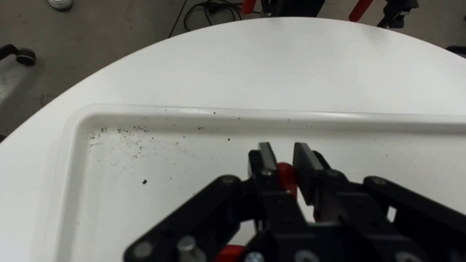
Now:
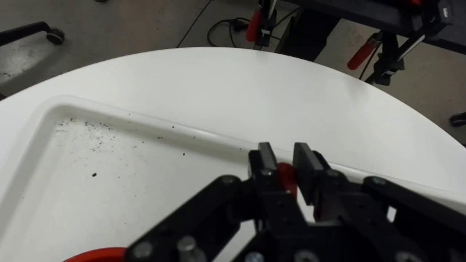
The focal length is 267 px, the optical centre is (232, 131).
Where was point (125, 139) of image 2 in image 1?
[165, 137]
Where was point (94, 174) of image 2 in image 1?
[144, 181]
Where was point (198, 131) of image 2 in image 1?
[241, 111]
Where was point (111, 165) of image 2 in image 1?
[158, 168]
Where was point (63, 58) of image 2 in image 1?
[40, 79]
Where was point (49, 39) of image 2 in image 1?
[20, 62]
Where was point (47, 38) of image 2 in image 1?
[18, 60]
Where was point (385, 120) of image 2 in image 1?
[412, 62]
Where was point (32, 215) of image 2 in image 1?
[94, 239]
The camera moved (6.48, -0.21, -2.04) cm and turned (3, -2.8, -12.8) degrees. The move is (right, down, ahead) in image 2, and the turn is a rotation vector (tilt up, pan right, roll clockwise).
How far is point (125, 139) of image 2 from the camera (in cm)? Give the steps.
Same point in image 1: (165, 137)
Lens distortion: small
With the camera's turn undone = (165, 137) rotated by (-3, 2.8, 12.8) degrees = (177, 137)
Disparity in x = 177 - 125 = 52 px
Pixels from centre = 177 - 232 = -55 px
Depth = (focal length * move right - pixels from centre * move ahead) / disparity = (267 * 6.48 - (-55) * (-2.04)) / 52 = (1730.16 - 112.2) / 52 = 1617.96 / 52 = 31.1 cm
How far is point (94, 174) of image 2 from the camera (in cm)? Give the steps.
Same point in image 1: (144, 181)
Lens distortion: small
With the camera's turn undone = (144, 181) rotated by (-3, 2.8, 12.8) degrees = (147, 175)
Disparity in x = 147 - 94 = 53 px
Pixels from centre = 147 - 232 = -85 px
Depth = (focal length * move right - pixels from centre * move ahead) / disparity = (267 * 6.48 - (-85) * (-2.04)) / 53 = (1730.16 - 173.4) / 53 = 1556.76 / 53 = 29.4 cm
